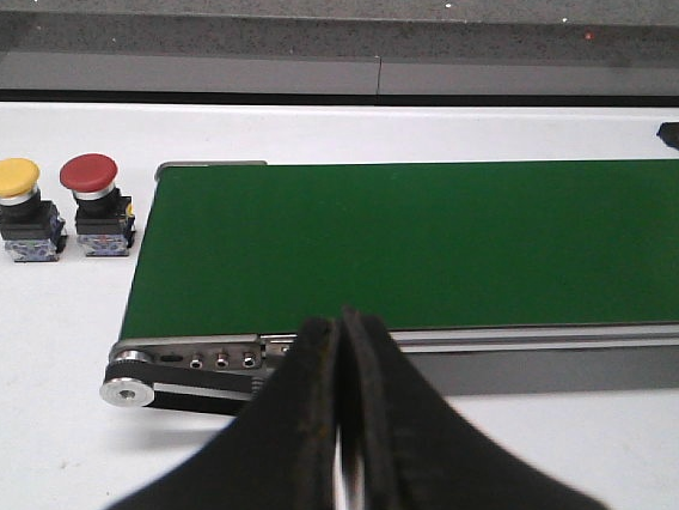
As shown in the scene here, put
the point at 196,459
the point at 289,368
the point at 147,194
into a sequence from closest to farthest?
the point at 196,459
the point at 289,368
the point at 147,194

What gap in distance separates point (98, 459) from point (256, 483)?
0.327 meters

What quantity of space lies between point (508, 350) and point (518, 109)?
0.350m

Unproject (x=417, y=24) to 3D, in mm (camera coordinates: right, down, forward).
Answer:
(74, -218, 545)

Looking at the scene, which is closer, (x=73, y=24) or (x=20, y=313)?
(x=20, y=313)

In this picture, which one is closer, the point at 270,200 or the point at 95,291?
the point at 270,200

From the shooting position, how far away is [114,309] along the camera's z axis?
0.423m

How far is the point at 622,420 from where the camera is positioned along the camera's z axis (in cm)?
37.8

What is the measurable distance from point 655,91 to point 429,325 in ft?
1.491

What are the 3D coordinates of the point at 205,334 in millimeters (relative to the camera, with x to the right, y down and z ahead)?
(-74, 44, 326)

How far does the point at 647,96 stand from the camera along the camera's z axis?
62.5 centimetres

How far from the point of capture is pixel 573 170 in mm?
437

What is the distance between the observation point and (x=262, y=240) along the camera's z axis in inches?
14.88

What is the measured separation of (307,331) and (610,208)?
1.183ft

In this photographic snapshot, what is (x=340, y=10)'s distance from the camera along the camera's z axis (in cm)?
54.8

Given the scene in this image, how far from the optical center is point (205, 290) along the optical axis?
348 millimetres

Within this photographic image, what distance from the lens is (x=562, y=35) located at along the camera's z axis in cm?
55.5

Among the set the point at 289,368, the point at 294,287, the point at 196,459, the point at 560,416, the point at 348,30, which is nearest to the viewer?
the point at 196,459

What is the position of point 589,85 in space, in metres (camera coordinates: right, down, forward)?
(0.262, -0.177, 0.609)

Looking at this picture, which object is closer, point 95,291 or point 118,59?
point 95,291

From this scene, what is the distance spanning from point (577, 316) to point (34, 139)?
49.5 centimetres

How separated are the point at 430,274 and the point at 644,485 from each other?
170 millimetres

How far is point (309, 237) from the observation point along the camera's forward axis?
38.1 cm
